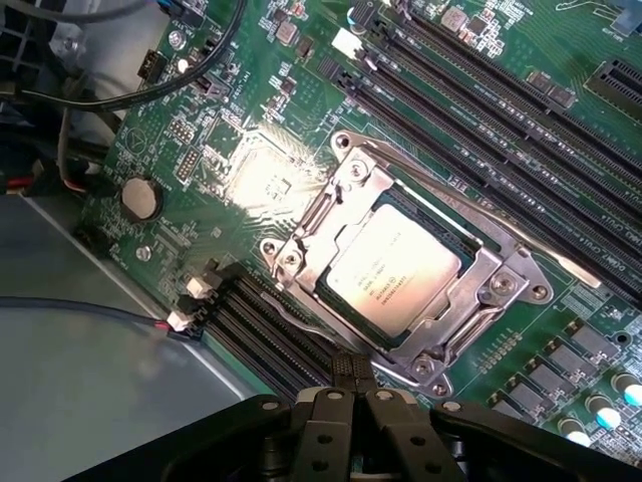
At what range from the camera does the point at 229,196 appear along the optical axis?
17.6cm

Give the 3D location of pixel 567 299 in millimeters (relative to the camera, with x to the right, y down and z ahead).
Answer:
(89, 20, 142)

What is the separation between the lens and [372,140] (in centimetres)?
15.2

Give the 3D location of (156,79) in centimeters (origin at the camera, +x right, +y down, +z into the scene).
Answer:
(-7.4, -7.5, 17.7)

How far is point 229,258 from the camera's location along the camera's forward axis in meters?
0.182

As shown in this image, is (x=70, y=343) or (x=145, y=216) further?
(x=145, y=216)

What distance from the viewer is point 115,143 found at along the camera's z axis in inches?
7.50

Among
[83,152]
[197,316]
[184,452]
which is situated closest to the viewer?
[184,452]

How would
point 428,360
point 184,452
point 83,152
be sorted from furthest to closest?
1. point 83,152
2. point 428,360
3. point 184,452

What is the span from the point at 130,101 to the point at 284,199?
0.070m

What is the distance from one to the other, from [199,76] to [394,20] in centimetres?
7.5

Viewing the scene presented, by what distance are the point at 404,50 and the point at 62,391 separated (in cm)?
17.1

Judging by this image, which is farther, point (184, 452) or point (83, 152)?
point (83, 152)

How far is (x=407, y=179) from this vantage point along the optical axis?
0.148 m

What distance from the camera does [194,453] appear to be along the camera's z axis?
0.258 feet

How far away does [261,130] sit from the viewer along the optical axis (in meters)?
0.166

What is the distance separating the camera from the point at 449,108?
0.141 m

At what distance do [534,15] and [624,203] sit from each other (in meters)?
0.069

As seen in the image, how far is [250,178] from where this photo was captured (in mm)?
172

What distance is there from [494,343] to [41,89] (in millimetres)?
255

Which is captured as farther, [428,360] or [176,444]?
[428,360]

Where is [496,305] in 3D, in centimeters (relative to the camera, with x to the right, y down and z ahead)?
(6.5, 2.2, 14.6)

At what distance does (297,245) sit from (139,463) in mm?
103
